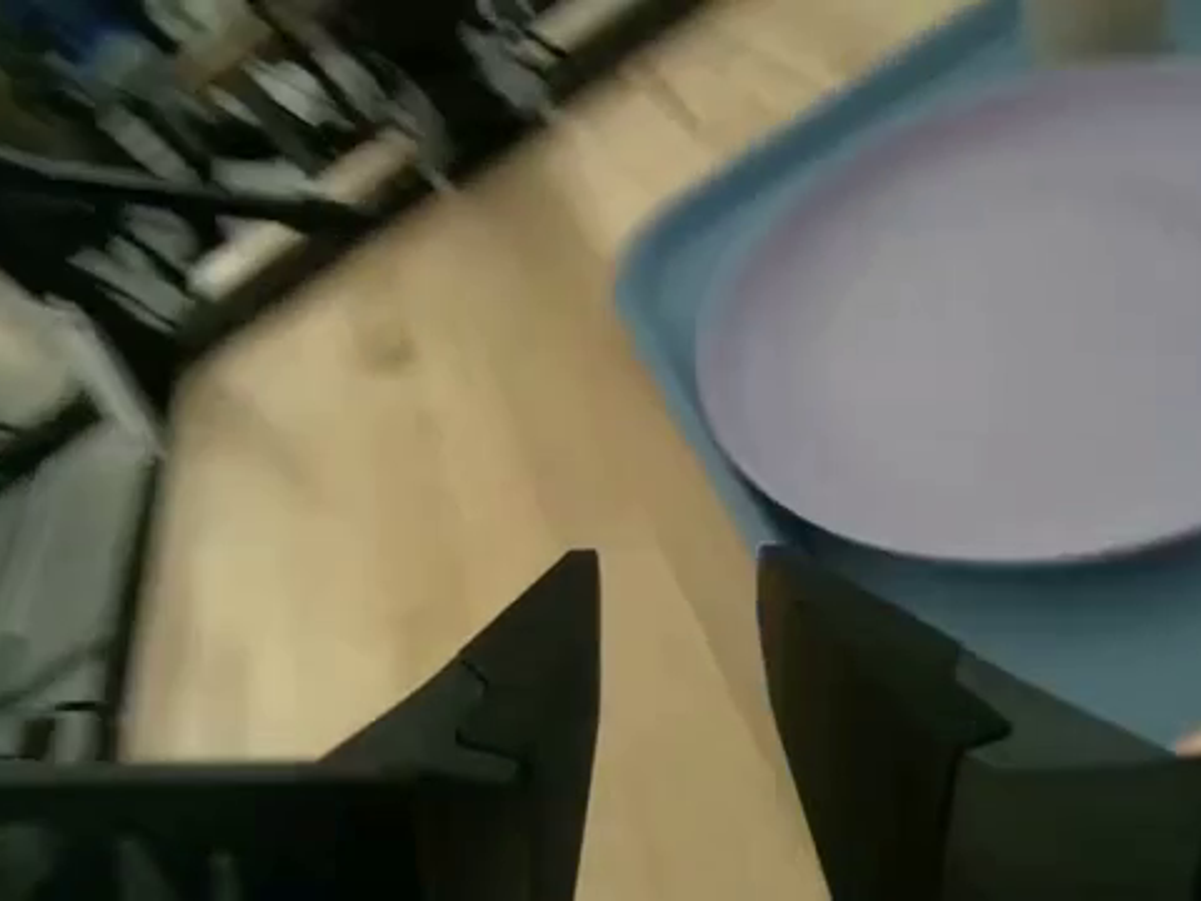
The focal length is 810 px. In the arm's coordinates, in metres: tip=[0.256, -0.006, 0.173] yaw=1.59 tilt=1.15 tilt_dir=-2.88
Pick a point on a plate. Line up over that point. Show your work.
Plate: at (1067, 326)
Going straight down, the gripper lands at: (956, 896)
Error right in the image: about 0.100 m
Error up in the image: about 0.200 m
Image right, in the arm's axes = (cos(yaw), sin(yaw)) = (cos(1.59), sin(1.59)) = (-0.019, 1.000)
Image up, in the arm's axes = (-sin(yaw), cos(yaw)) = (-1.000, -0.019)
Move = error right * image right + error up * image up = 0.100 * (-0.019, 1.000) + 0.200 * (-1.000, -0.019) = (-0.202, 0.096) m
Target = tip + move = (0.256, -0.006) + (-0.202, 0.096) = (0.054, 0.090) m
Length of the move = sqrt((-0.202)^2 + 0.096^2) = 0.224 m
Already lined up (within 0.02 m)? 0.224 >= 0.02, so no
